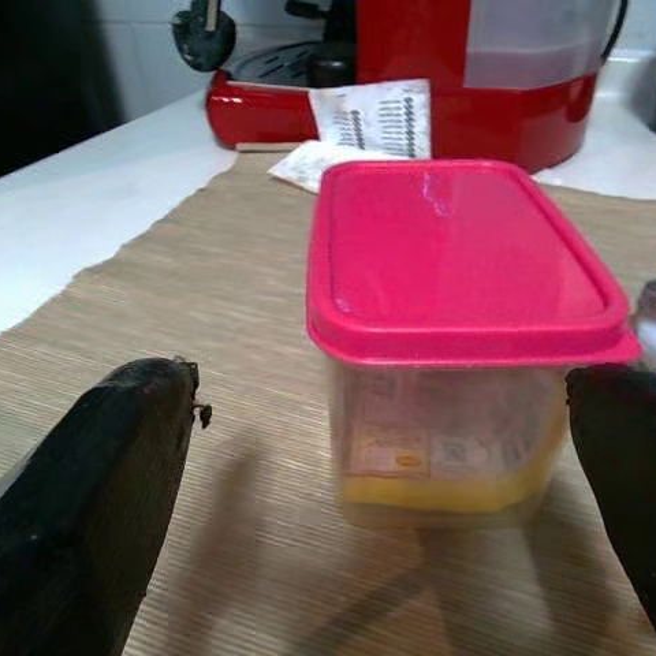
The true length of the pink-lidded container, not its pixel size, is 11 cm.
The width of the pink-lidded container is 6 cm.
